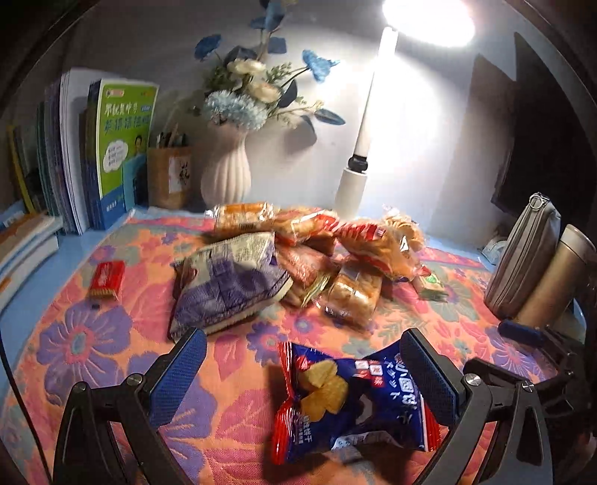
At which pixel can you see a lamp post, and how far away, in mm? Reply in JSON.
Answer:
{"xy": [358, 164], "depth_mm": 375}

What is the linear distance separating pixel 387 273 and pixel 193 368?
0.218 m

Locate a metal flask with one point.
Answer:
(552, 284)

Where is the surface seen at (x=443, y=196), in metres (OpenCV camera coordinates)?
(0.363, -0.168, 0.481)

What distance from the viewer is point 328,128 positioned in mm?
399

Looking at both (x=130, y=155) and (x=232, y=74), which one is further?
(x=130, y=155)

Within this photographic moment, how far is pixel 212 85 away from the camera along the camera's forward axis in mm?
289

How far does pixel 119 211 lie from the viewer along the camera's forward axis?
32.6 centimetres

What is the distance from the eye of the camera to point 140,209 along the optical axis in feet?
1.191

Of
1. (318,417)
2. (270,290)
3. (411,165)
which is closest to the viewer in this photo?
(318,417)

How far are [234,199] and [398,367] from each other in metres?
0.356

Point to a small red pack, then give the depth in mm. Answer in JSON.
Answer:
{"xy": [106, 280], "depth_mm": 176}

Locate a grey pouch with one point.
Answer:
[522, 261]

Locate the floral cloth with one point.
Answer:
(93, 343)

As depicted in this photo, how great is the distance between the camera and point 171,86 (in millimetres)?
310

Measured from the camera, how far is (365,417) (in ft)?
0.352

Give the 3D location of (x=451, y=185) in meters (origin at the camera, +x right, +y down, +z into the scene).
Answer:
(0.381, -0.195, 0.465)

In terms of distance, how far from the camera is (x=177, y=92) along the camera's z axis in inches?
12.64

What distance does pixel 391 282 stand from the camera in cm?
30.0

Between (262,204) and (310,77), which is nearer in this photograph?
(262,204)

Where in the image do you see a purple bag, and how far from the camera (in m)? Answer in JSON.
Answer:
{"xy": [228, 284], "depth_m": 0.172}

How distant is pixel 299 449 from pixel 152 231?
323 millimetres

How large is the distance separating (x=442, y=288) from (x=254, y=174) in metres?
0.405
